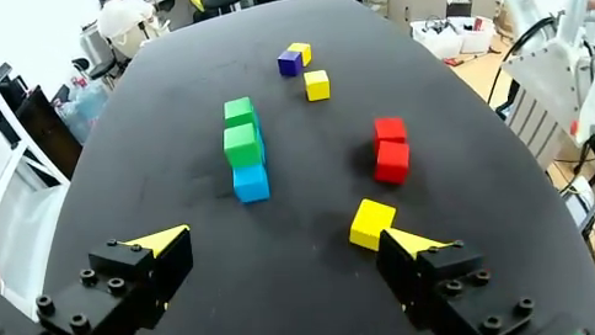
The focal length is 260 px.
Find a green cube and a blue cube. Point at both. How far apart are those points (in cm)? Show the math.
Green cube: at (240, 139), depth ≈ 24.4 cm
Blue cube: at (251, 182), depth ≈ 24.4 cm
Offset in the image plane ≈ 4.3 cm
Depth offset = 24.4 − 24.4 = 0.0 cm
Straight-line distance = √(offset in the image plane² + depth offset²) = √(4.3² + 0.0²) = 4.3 cm
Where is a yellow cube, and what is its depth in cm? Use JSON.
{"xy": [374, 217], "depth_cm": 19.6}
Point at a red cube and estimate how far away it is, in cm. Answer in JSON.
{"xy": [392, 154], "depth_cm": 23.8}
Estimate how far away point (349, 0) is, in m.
0.666
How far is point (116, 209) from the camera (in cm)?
27.9
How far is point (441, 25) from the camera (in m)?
1.675
